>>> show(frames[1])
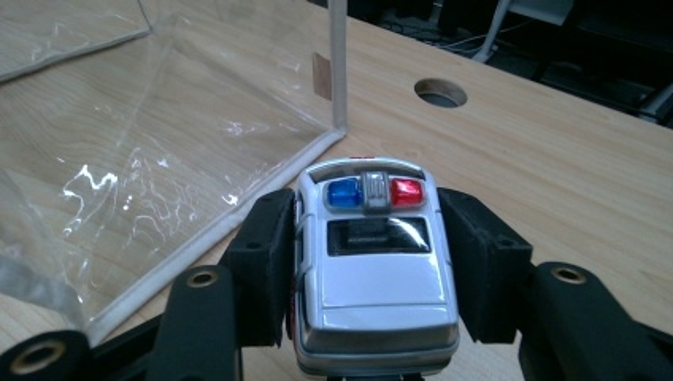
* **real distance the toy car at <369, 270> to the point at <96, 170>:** 0.22 metres
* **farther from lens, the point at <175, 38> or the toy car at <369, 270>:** the point at <175, 38>
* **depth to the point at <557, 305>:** 0.06 metres
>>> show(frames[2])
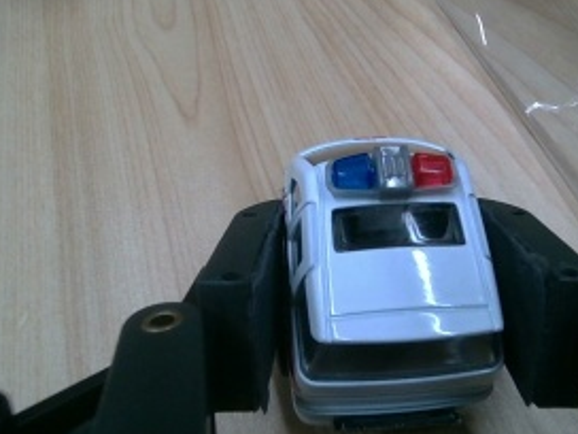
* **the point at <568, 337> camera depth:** 0.06 metres
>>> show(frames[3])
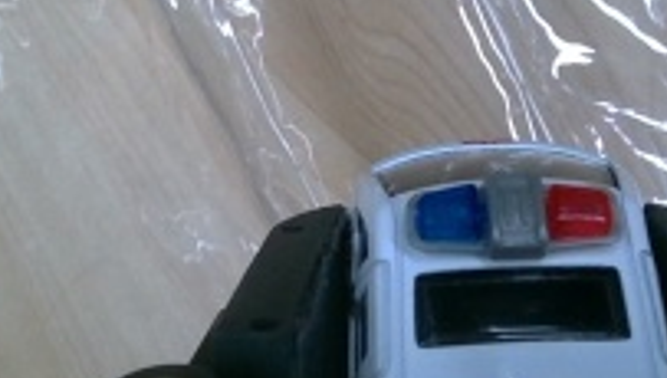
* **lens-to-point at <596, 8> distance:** 0.24 metres
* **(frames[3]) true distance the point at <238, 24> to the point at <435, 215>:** 0.18 metres
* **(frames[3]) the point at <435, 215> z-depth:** 0.09 metres
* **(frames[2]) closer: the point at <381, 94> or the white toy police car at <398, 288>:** the white toy police car at <398, 288>
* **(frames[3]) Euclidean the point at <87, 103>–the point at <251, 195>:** 0.06 metres
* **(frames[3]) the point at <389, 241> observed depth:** 0.09 metres
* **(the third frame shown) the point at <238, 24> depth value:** 0.25 metres
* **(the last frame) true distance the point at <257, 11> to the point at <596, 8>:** 0.12 metres
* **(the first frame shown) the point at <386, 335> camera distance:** 0.07 metres
